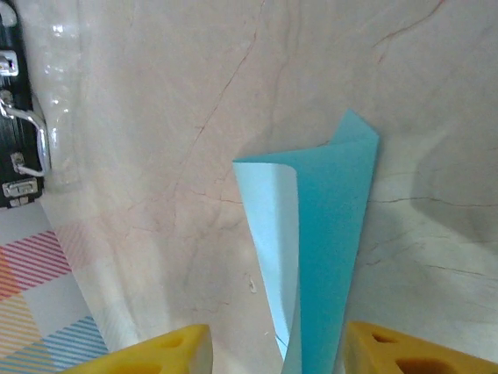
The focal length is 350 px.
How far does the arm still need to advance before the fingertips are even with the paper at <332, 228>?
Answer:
51 mm
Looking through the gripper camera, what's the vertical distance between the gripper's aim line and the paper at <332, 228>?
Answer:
7 mm up
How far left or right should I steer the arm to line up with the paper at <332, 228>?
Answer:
22 mm to the right
